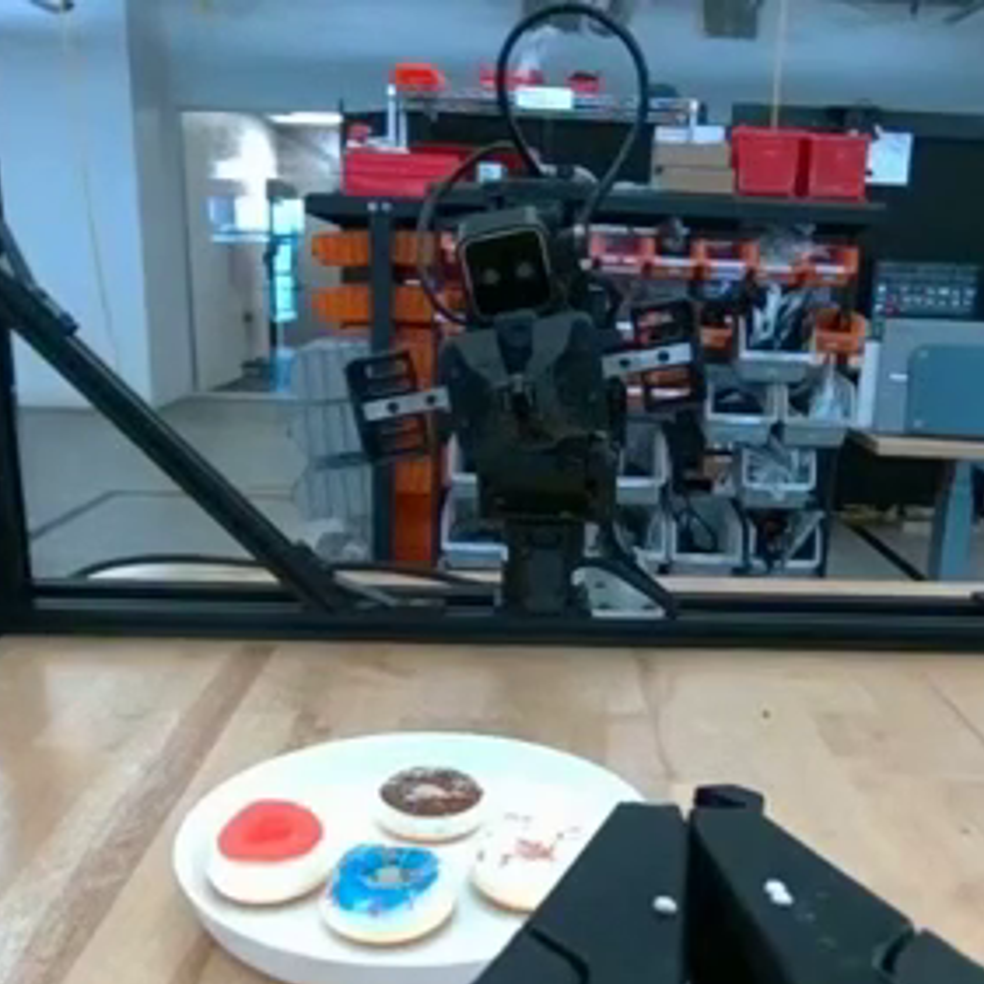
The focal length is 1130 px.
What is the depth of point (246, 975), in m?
0.405
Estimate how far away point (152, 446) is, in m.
0.729
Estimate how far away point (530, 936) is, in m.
0.072
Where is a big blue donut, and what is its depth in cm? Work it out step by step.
Location: (390, 873)
Opposite edges: (334, 880), (435, 880)
Size in the image = 435 - 334 = 101 px
True size ~ 3.9 cm
Distance = focal length * true size / size in the image = 1130 * 3.9 / 101 = 43.6 cm
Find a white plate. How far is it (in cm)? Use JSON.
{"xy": [327, 775], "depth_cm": 51.7}
